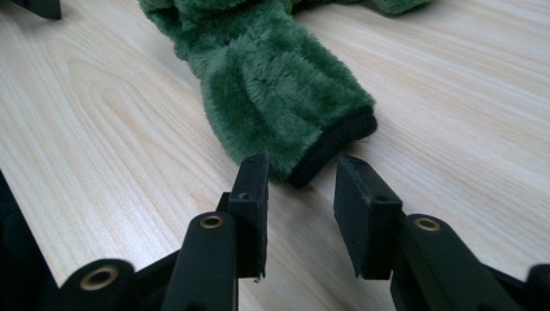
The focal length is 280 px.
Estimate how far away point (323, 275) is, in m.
0.11
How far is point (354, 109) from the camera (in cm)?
10.6
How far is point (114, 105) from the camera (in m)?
0.17
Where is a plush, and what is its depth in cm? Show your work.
Location: (289, 104)
Edges: (203, 106), (305, 30)
Span in the image = sqrt((305 - 203)**2 + (106 - 30)**2) = 127 px
Real span ~ 6.0 cm
Distance from the camera = focal length * real span / span in the image = 280 * 6.0 / 127 = 13.2 cm
